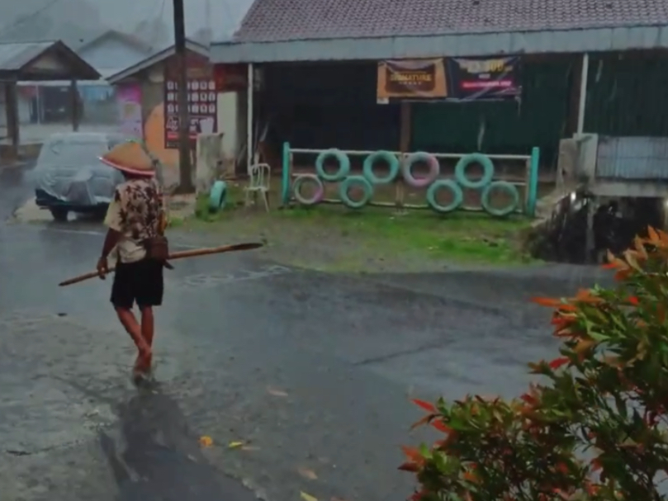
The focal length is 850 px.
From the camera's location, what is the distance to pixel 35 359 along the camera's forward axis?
640cm

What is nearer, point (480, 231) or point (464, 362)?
point (464, 362)

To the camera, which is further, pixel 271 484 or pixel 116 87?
pixel 116 87

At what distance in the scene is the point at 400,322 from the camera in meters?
7.87

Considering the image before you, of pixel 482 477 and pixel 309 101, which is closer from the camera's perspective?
pixel 482 477

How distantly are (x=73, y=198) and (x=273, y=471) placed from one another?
11.5 m

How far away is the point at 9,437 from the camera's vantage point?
191 inches

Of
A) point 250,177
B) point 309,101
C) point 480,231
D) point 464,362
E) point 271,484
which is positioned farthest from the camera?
point 309,101

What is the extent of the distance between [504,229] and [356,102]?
22.9 ft

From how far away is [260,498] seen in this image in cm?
417

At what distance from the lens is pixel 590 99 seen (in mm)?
16916

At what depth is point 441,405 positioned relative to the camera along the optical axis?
2402mm

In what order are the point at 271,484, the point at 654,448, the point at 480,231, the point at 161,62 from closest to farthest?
the point at 654,448
the point at 271,484
the point at 480,231
the point at 161,62

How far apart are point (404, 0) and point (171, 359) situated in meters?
14.5

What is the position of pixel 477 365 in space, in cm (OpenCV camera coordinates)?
(110, 88, 654)

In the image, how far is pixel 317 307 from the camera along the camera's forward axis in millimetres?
8395

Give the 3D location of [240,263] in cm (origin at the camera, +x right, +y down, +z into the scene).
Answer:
(-117, 17, 1063)

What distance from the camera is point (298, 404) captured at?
554 cm

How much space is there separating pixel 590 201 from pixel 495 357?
9.02 meters

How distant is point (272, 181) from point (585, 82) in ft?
20.8

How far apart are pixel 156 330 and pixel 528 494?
211 inches

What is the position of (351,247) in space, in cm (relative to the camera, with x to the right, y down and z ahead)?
(24, -5, 1184)

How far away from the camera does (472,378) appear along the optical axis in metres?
6.20
